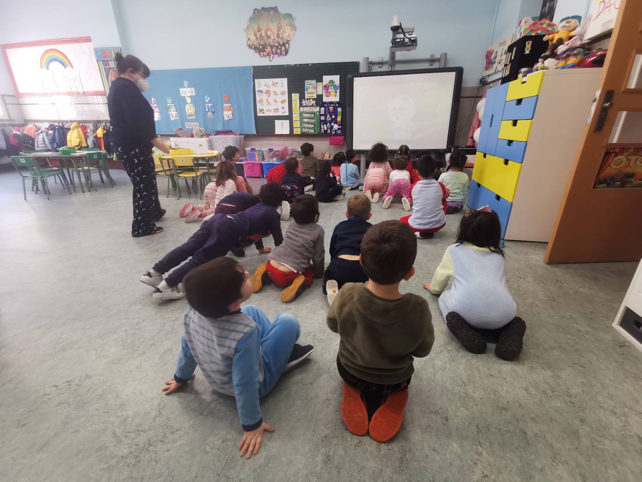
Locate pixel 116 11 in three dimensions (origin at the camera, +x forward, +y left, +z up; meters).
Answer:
(6.23, 4.32, 4.84)

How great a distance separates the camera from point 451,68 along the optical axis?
4887mm

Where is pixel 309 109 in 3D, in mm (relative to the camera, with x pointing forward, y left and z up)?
(5965, 241, 2666)

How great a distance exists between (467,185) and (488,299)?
2.81 meters

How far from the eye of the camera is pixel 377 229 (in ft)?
3.15

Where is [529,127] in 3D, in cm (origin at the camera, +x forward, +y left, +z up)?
(253, -179, 97)

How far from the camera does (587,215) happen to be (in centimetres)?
224

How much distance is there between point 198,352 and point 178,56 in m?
7.22

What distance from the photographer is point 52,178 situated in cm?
673

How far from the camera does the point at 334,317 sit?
108cm

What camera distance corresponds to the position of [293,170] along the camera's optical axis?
404 cm

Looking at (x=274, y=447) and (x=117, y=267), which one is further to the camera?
(x=117, y=267)

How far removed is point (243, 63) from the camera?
6039 mm

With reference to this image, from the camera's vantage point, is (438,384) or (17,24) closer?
(438,384)

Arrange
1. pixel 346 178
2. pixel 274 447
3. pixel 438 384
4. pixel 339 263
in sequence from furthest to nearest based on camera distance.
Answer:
pixel 346 178
pixel 339 263
pixel 438 384
pixel 274 447

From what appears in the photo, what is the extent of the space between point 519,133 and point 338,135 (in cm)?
380

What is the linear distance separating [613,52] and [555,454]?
2.27 m

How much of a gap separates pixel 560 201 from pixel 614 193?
0.46 meters

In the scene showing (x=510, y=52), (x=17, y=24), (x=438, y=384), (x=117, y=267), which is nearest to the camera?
(x=438, y=384)

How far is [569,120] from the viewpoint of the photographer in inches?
95.7

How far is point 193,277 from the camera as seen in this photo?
36.9 inches

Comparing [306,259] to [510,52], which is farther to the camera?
[510,52]

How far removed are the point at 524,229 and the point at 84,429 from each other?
3422mm
